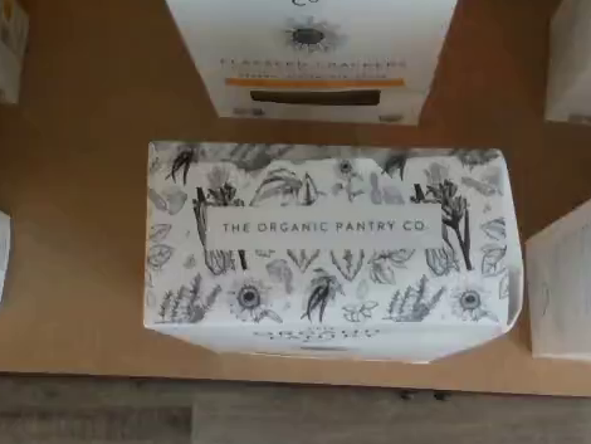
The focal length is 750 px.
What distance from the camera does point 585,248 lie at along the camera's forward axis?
333 millimetres

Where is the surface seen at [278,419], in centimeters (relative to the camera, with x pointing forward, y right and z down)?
(48.7, -1.1, 12.7)

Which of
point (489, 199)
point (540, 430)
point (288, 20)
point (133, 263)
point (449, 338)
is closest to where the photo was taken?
point (489, 199)

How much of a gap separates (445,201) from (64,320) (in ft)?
0.876

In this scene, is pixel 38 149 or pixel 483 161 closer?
pixel 483 161

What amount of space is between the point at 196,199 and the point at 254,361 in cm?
19.0

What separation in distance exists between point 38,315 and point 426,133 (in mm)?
250

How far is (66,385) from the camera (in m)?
0.496

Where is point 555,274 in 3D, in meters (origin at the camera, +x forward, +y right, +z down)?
(0.376, 0.127, 0.026)

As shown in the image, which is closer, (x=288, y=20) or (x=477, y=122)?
(x=288, y=20)

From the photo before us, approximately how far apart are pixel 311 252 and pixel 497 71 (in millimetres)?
263

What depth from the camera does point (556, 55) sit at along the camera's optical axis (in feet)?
1.428

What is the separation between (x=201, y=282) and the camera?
0.248 metres

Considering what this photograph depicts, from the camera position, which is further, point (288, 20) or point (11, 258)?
point (11, 258)

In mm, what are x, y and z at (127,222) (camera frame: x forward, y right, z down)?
(443, -99, 0)

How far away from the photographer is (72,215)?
445 millimetres

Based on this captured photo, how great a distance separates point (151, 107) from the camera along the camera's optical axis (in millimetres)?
460

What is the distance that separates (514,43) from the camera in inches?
18.26

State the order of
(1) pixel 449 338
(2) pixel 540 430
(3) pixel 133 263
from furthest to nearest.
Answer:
(2) pixel 540 430, (3) pixel 133 263, (1) pixel 449 338

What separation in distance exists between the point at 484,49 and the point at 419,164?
24.5 centimetres

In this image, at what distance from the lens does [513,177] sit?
0.443 metres

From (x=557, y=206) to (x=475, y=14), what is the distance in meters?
0.129

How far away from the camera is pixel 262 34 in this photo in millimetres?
338
